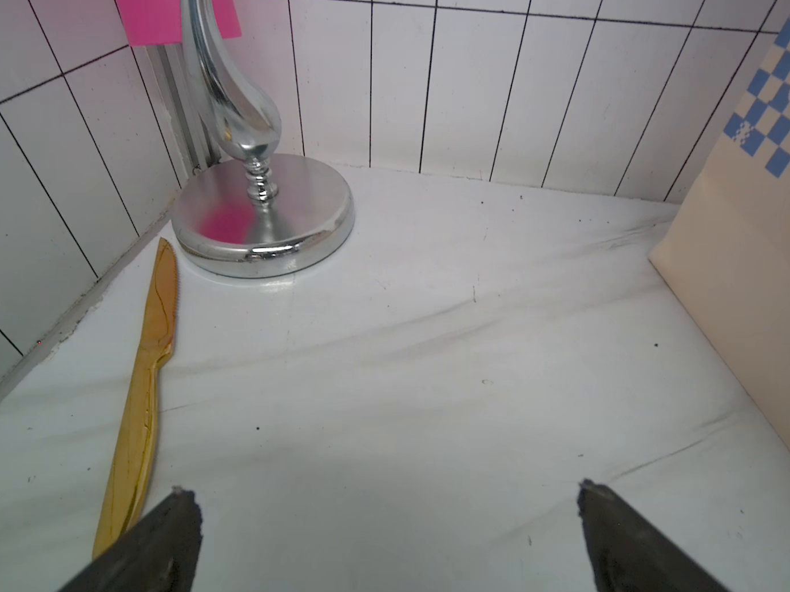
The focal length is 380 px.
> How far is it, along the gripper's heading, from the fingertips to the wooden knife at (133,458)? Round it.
7 cm.
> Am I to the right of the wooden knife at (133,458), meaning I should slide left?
Yes.
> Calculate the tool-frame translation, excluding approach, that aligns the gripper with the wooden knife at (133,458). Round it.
Left 12 cm, down 6 cm.
